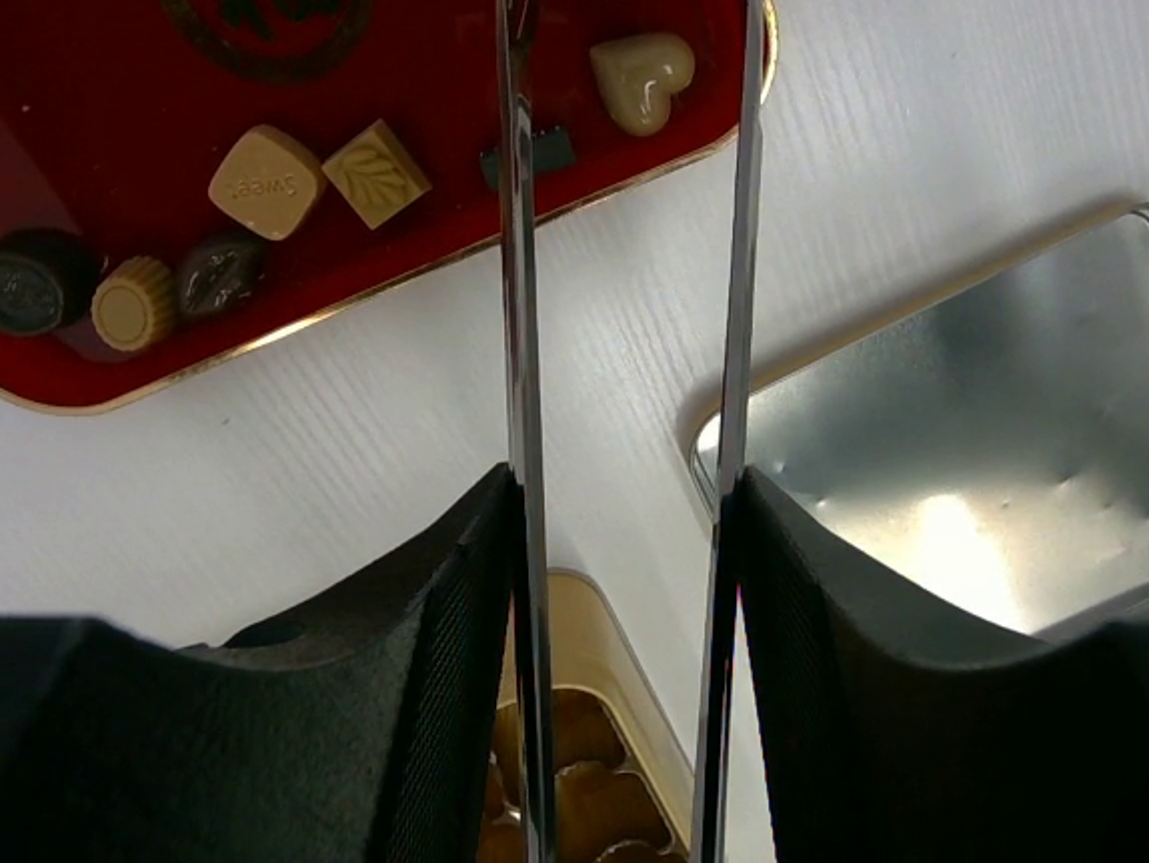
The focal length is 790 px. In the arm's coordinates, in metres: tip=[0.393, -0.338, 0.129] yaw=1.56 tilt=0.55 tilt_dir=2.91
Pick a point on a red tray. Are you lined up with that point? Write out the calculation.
Red tray: at (99, 103)
Going straight down, the gripper lands at: (580, 328)
Error right in the image ≈ -0.129 m
Error up in the image ≈ 0.068 m
Image right, in the arm's axes = (cos(yaw), sin(yaw)) = (cos(1.56), sin(1.56)) = (0.011, 1.000)
Image up, in the arm's axes = (-sin(yaw), cos(yaw)) = (-1.000, 0.011)
Move = error right × image right + error up × image up = -0.129 × (0.011, 1.000) + 0.068 × (-1.000, 0.011) = (-0.069, -0.128) m
Target = tip + move = (0.393, -0.338) + (-0.069, -0.128) = (0.324, -0.466) m
Length of the move = √((-0.069)² + (-0.128)²) = 0.145 m
Lined up (within 0.02 m)? 0.145 ≥ 0.02, so no
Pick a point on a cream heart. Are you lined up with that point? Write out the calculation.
Cream heart: at (641, 79)
Going straight down, the gripper lands at: (580, 328)
Error right in the image ≈ 0.017 m
Error up in the image ≈ 0.075 m
Image right, in the arm's axes = (cos(yaw), sin(yaw)) = (cos(1.56), sin(1.56)) = (0.011, 1.000)
Image up, in the arm's axes = (-sin(yaw), cos(yaw)) = (-1.000, 0.011)
Move = error right × image right + error up × image up = 0.017 × (0.011, 1.000) + 0.075 × (-1.000, 0.011) = (-0.075, 0.018) m
Target = tip + move = (0.393, -0.338) + (-0.075, 0.018) = (0.318, -0.320) m
Length of the move = √((-0.075)² + 0.018²) = 0.077 m
Lined up (within 0.02 m)? 0.077 ≥ 0.02, so no
